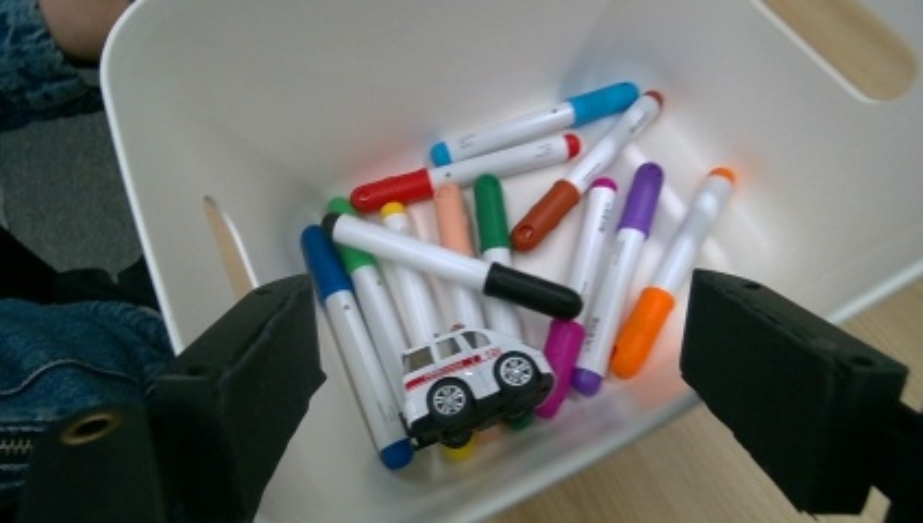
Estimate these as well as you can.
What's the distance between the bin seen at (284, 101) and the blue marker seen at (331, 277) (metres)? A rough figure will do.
0.08 m.
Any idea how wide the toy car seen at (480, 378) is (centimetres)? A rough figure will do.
6 cm.
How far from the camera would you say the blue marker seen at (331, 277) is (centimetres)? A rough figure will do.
23 cm.
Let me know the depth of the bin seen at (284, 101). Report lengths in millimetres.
204 mm.
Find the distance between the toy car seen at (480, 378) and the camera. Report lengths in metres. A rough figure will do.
0.19 m.
